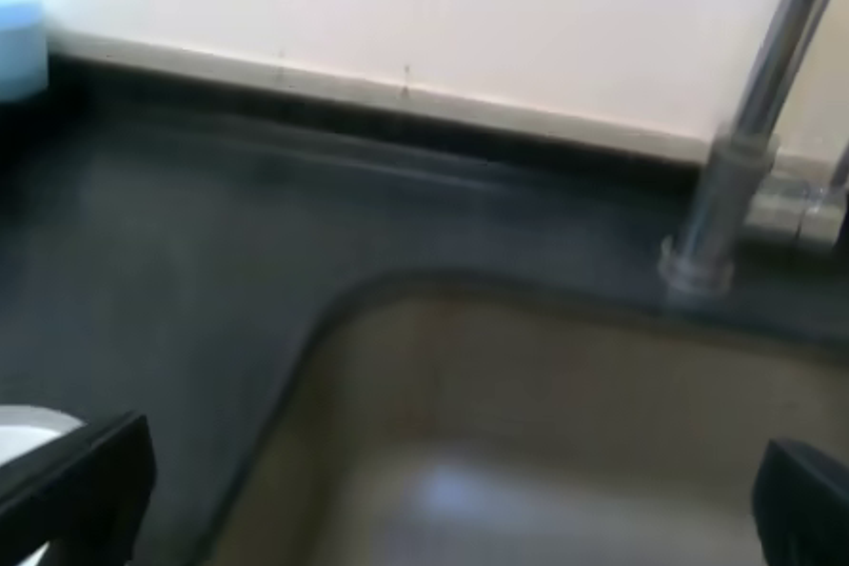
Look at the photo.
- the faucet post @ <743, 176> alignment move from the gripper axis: Right: 16 cm, down: 6 cm.
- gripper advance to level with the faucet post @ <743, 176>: 26 cm.
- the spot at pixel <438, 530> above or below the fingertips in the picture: Below.
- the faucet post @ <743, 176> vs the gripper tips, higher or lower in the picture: Higher.
